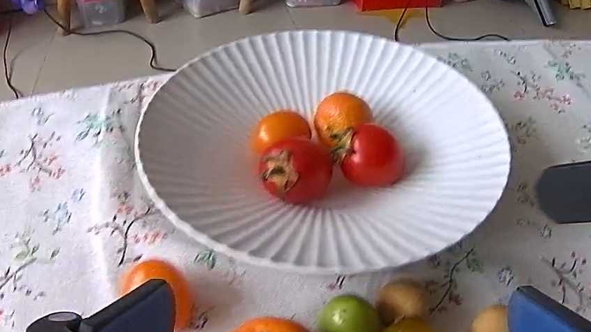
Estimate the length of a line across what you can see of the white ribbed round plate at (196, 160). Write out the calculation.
Actual span ≈ 19.9 cm
Edge pixels: (136, 152), (509, 152)
Apparent span = 509 - 136 = 373 px
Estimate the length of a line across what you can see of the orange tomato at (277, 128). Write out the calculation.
Actual span ≈ 3.3 cm
Edge pixels: (251, 137), (306, 120)
Apparent span = √((306 - 251)² + (137 - 120)²) = 58 px
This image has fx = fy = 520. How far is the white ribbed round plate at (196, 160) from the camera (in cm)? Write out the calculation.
Depth = focal length · actual span / apparent span = 520 · 19.9 / 373 = 27.7 cm
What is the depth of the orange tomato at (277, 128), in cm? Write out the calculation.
Depth = focal length · actual span / apparent span = 520 · 3.3 / 58 = 29.6 cm
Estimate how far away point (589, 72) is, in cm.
44.3
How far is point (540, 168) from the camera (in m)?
0.337
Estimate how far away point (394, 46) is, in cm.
35.2
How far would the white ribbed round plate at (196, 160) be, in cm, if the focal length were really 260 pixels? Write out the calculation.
Depth = focal length · actual span / apparent span = 260 · 19.9 / 373 = 13.9 cm
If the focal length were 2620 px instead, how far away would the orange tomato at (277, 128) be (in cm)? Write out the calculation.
Depth = focal length · actual span / apparent span = 2620 · 3.3 / 58 = 149.1 cm
